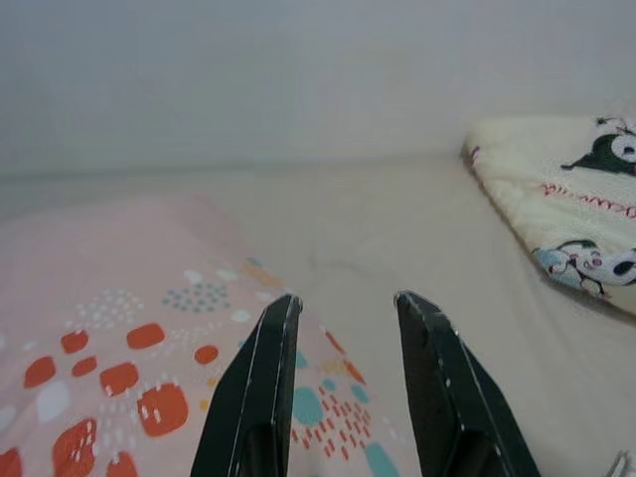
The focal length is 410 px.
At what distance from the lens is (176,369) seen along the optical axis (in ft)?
1.007

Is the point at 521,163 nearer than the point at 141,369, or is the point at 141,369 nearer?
the point at 141,369

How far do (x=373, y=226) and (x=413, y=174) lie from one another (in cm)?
19.5

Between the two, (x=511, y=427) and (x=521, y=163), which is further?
(x=521, y=163)

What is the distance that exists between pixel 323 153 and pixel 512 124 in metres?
0.409

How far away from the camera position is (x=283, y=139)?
847 mm

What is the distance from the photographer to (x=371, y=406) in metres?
0.343

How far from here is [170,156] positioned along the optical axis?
2.761 feet

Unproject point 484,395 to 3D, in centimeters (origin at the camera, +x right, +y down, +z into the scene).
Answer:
(2.9, 2.7, 7.2)

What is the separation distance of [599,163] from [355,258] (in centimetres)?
54.1

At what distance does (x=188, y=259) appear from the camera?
44.0cm

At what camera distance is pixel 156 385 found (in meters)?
0.293

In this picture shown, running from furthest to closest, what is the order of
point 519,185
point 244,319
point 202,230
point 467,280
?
point 519,185 > point 467,280 > point 202,230 > point 244,319

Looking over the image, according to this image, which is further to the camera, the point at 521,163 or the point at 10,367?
the point at 521,163

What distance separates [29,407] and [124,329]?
82 millimetres

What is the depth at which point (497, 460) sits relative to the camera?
6.3 centimetres

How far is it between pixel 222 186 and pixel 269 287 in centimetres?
45.6

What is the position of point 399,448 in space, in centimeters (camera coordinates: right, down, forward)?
(6.3, 16.6, 32.4)

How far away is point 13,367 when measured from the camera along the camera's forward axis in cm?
32.5

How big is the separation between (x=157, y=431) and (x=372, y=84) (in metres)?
0.740

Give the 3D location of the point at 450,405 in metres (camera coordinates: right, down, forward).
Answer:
(0.023, 0.029, 0.071)

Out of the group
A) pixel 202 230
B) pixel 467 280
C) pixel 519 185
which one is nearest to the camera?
pixel 202 230

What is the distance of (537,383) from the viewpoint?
0.475 m
